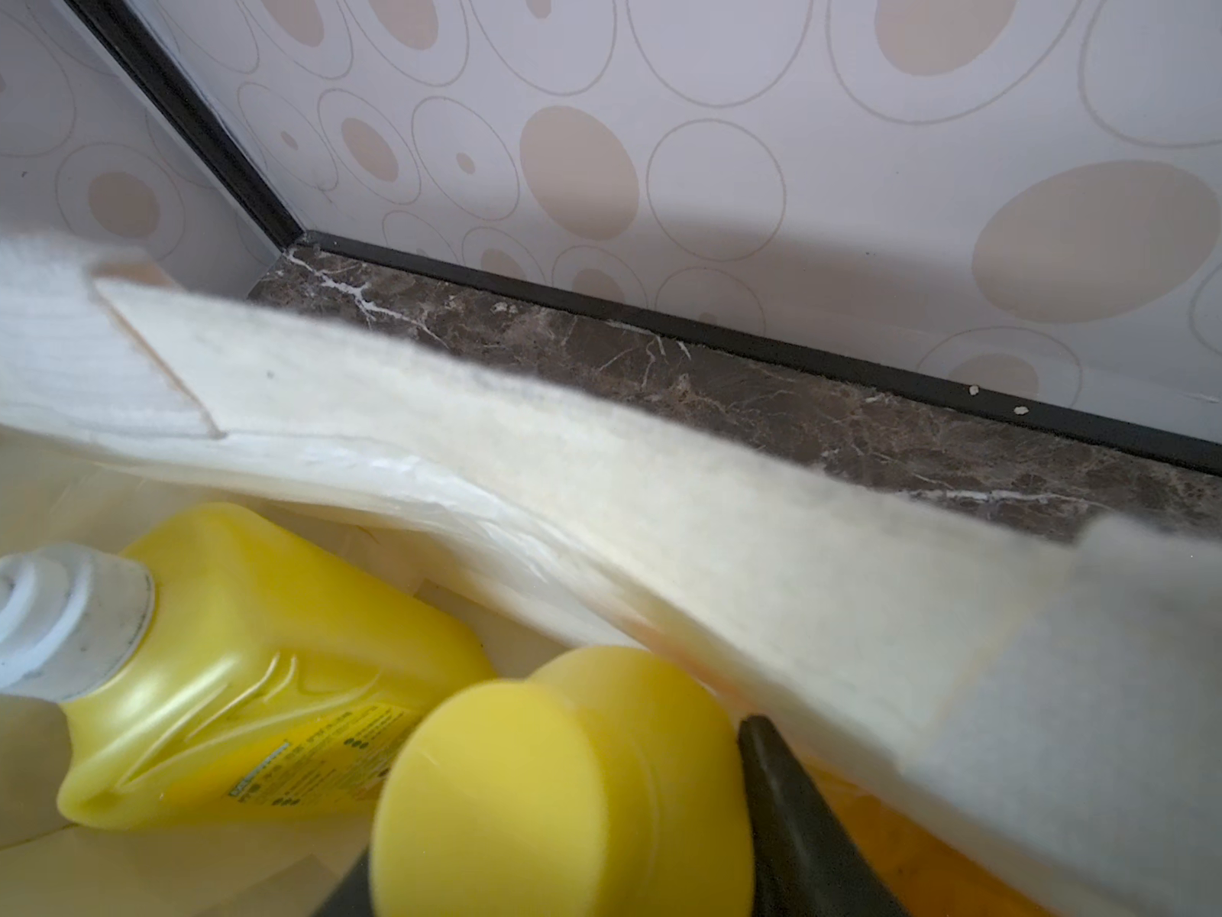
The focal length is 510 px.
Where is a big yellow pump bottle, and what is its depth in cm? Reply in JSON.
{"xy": [242, 673], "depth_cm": 15.2}
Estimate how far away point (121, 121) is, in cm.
49.5
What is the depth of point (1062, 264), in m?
0.307
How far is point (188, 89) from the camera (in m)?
0.510
